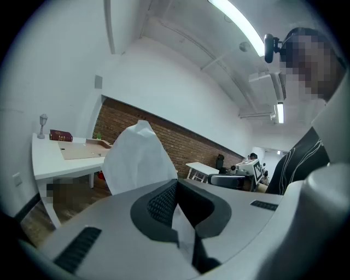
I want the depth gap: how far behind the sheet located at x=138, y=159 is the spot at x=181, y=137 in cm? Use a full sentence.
The depth of the spot at x=181, y=137 exceeds that of the sheet located at x=138, y=159 by 173 cm.

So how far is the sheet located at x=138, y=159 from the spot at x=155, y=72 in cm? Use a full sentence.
The vector from the sheet located at x=138, y=159 to the spot at x=155, y=72 has a length of 178 cm.

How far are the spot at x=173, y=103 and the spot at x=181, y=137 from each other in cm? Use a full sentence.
A straight line from the spot at x=173, y=103 to the spot at x=181, y=137 would be 76 cm long.

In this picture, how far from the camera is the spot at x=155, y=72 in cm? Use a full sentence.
Relative to the camera, the spot at x=155, y=72 sits at a depth of 130 cm.

